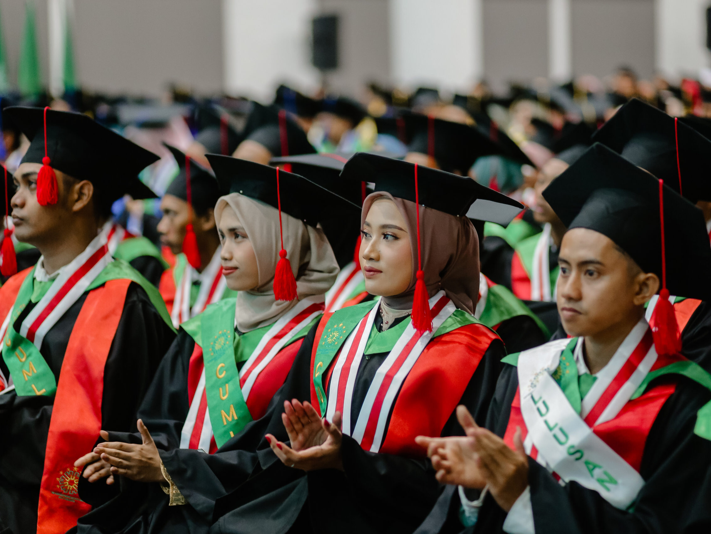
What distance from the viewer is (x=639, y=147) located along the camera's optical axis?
306 centimetres

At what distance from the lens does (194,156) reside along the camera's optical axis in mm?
5983

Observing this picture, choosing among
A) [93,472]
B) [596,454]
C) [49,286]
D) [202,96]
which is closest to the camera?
[596,454]

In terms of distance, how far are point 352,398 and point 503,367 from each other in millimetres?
483

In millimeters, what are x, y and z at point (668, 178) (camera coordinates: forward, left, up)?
(3011, -1122, 316)

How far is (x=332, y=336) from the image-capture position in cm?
283

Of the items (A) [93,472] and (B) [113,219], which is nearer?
(A) [93,472]

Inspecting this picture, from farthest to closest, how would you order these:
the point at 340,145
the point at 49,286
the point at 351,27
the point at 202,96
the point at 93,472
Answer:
the point at 351,27 → the point at 202,96 → the point at 340,145 → the point at 49,286 → the point at 93,472

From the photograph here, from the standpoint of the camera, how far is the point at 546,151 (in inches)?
250

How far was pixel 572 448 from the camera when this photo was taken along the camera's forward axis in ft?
7.14

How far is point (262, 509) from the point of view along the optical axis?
2.67 metres

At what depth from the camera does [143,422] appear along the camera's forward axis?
3110mm

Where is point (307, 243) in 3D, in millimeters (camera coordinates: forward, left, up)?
(3265, 186, 91)

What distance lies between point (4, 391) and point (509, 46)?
1774cm

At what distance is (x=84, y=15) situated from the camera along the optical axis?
15727 millimetres

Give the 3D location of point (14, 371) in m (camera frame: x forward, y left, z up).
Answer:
(3.29, 1.32, -0.40)

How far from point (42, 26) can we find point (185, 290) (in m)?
12.7

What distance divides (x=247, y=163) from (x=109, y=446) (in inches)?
44.1

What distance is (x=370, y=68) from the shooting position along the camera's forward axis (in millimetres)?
18607

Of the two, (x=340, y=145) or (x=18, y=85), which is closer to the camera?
(x=340, y=145)

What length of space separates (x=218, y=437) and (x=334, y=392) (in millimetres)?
530

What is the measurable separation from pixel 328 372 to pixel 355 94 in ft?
53.2
